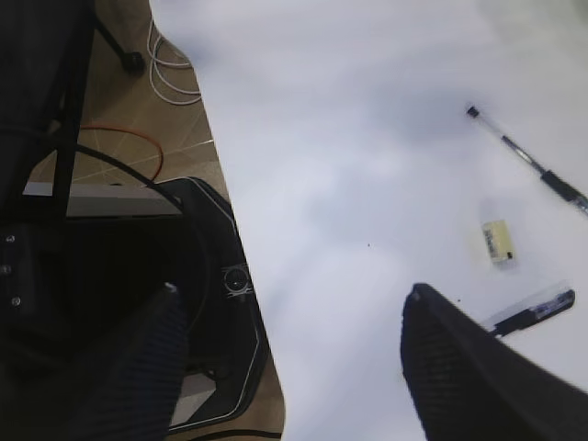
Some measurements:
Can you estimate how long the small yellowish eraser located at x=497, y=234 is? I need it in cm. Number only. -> 3.1
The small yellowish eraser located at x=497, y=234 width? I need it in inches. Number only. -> 0.7
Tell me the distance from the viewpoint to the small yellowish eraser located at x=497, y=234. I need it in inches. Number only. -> 14.1
